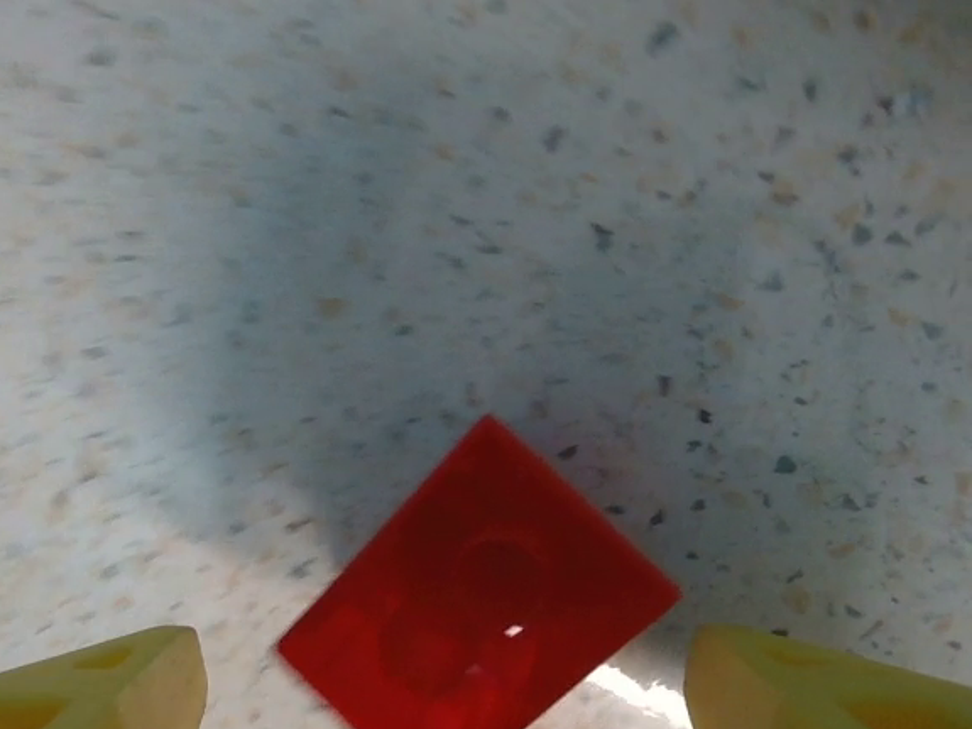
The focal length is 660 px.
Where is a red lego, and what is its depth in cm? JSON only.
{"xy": [479, 601], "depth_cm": 8.4}
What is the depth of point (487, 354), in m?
0.103
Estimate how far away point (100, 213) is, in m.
0.118
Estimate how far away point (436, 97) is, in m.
0.098
